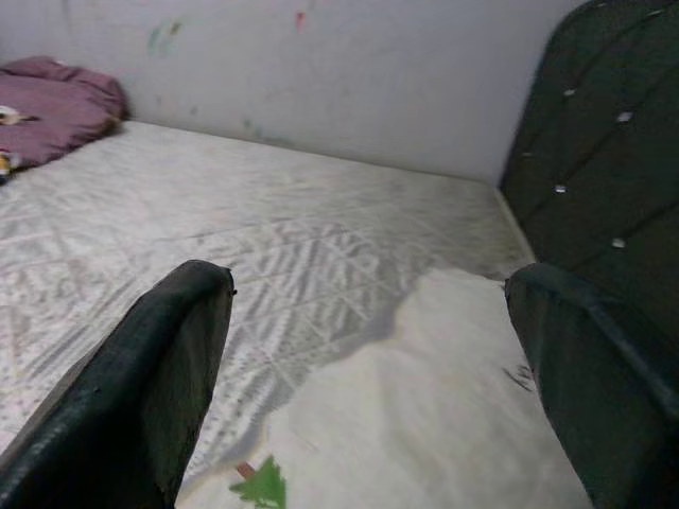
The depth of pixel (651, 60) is twenty-seven inches.
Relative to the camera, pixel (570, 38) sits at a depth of thirty-nine inches.
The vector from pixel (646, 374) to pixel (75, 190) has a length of forty-four inches.
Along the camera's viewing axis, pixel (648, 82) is twenty-seven inches out.
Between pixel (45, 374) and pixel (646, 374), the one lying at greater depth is pixel (45, 374).
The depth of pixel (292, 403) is seventeen inches.
